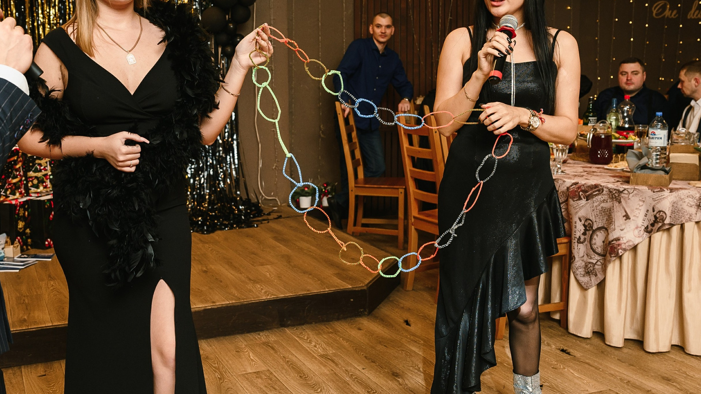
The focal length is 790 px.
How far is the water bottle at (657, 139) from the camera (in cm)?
417.5
